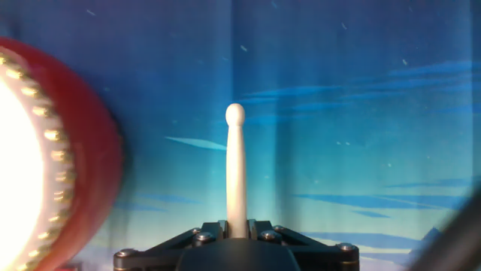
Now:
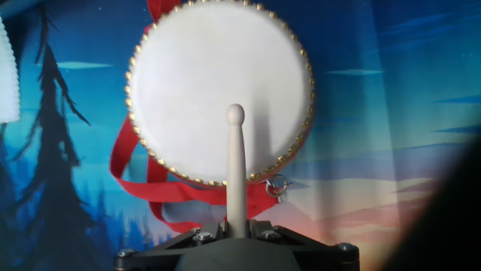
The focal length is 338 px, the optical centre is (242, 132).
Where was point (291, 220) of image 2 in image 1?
out of view
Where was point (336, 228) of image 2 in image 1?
out of view
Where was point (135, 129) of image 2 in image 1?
out of view
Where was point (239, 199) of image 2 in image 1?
moved
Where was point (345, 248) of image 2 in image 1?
on the gripper
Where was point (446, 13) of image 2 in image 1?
[323, 87]
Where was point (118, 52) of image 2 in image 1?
out of view
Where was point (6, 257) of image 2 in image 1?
out of view
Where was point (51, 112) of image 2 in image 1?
out of view
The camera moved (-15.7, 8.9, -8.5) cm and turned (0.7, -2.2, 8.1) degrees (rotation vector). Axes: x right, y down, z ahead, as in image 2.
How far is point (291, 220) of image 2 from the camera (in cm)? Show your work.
Match in image 1: out of view, so can't triangulate
Estimated depth ~ 40.1 cm
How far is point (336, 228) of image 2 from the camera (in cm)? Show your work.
Match in image 1: out of view, so can't triangulate
Estimated depth ~ 39.9 cm
